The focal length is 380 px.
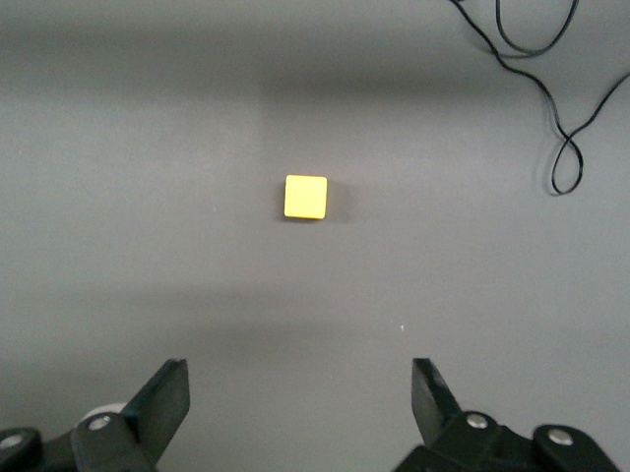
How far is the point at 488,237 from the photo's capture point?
517 millimetres

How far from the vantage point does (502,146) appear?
1.647 feet

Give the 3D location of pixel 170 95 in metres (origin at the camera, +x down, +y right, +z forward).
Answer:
(-0.192, -0.199, 0.514)

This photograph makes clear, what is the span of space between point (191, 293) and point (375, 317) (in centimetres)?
26.5

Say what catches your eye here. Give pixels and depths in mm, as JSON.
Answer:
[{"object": "block", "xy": [304, 198], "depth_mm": 471}]

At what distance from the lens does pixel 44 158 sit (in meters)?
0.533

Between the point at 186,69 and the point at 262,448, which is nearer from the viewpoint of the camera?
the point at 186,69

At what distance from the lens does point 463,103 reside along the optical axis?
19.60 inches

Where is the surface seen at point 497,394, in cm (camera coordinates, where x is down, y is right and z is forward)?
(22.7, 25.9, 54.4)

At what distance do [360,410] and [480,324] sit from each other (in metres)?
0.213

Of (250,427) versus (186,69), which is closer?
(186,69)

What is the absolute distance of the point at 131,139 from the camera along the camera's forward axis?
0.523 m

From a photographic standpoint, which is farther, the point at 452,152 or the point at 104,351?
the point at 104,351

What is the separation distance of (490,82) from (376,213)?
0.226 meters

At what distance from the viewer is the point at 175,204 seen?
531 millimetres

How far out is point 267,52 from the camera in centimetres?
50.1

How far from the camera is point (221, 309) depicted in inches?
21.55

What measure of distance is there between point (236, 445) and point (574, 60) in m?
0.714
